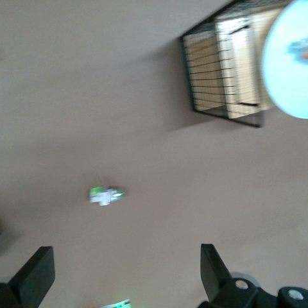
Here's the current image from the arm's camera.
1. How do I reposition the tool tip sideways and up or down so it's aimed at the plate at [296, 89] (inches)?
right: 10.0 / up: 5.8
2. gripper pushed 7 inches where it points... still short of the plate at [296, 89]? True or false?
true
